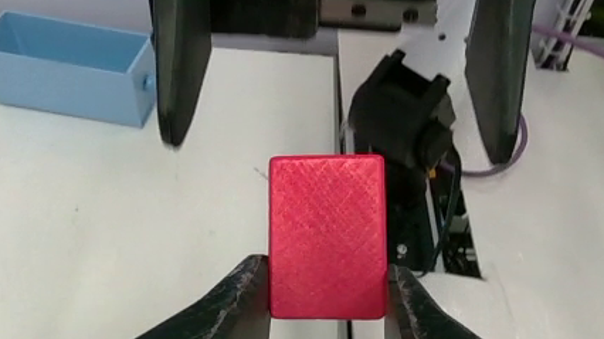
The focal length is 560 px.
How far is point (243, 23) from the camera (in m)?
0.207
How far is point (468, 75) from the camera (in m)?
0.193
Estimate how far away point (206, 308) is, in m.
0.107
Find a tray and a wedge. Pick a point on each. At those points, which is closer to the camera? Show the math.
Tray: at (64, 64), depth: about 55.0 cm
Wedge: at (326, 237), depth: about 14.3 cm
Depths: 14.3 < 55.0
Answer: wedge
